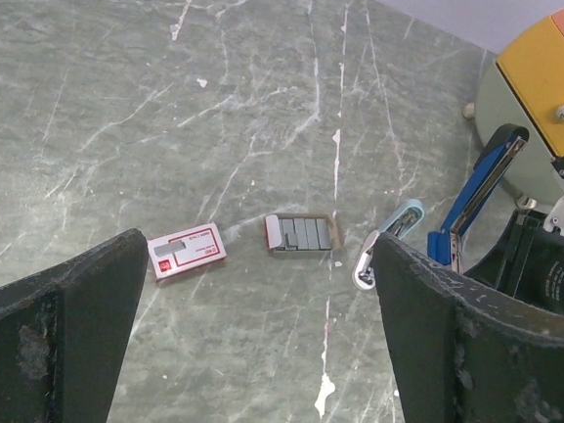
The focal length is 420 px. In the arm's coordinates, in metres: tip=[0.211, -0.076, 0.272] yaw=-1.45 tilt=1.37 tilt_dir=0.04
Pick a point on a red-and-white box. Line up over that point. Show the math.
Red-and-white box: at (186, 250)
Spot straight below the gripper: (157, 334)
Gap right in the image ≈ 0.015 m
Gap up in the image ≈ 0.075 m
Image right, in the arm's axes = (cos(yaw), sin(yaw)) = (cos(-1.45), sin(-1.45)) = (0.121, -0.993)
Image up, in the arm's axes = (-sin(yaw), cos(yaw)) = (0.993, 0.121)
Move = gap right · image right + gap up · image up = 0.015 · (0.121, -0.993) + 0.075 · (0.993, 0.121) = (0.076, -0.006) m
Target = tip + move = (0.211, -0.076) + (0.076, -0.006) = (0.287, -0.082) m
Distance to move = √(0.076² + (-0.006)²) = 0.076 m
Lined up already (within 0.02 m)? 0.076 ≥ 0.02, so no
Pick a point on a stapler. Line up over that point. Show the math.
Stapler: at (476, 188)
Spot straight below the gripper: (157, 334)
Gap right in the image ≈ 0.323 m
Gap up in the image ≈ 0.167 m
Image right, in the arm's axes = (cos(yaw), sin(yaw)) = (cos(-1.45), sin(-1.45)) = (0.121, -0.993)
Image up, in the arm's axes = (-sin(yaw), cos(yaw)) = (0.993, 0.121)
Move = gap right · image right + gap up · image up = 0.323 · (0.121, -0.993) + 0.167 · (0.993, 0.121) = (0.205, -0.301) m
Target = tip + move = (0.211, -0.076) + (0.205, -0.301) = (0.416, -0.377) m
Distance to move = √(0.205² + (-0.301)²) = 0.364 m
Lined up already (within 0.02 m)? 0.364 ≥ 0.02, so no
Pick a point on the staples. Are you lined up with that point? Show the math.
Staples: at (304, 233)
Spot straight below the gripper: (157, 334)
Gap right in the image ≈ 0.141 m
Gap up in the image ≈ 0.113 m
Image right, in the arm's axes = (cos(yaw), sin(yaw)) = (cos(-1.45), sin(-1.45)) = (0.121, -0.993)
Image up, in the arm's axes = (-sin(yaw), cos(yaw)) = (0.993, 0.121)
Move = gap right · image right + gap up · image up = 0.141 · (0.121, -0.993) + 0.113 · (0.993, 0.121) = (0.129, -0.126) m
Target = tip + move = (0.211, -0.076) + (0.129, -0.126) = (0.340, -0.202) m
Distance to move = √(0.129² + (-0.126)²) = 0.180 m
Lined up (within 0.02 m)? 0.180 ≥ 0.02, so no
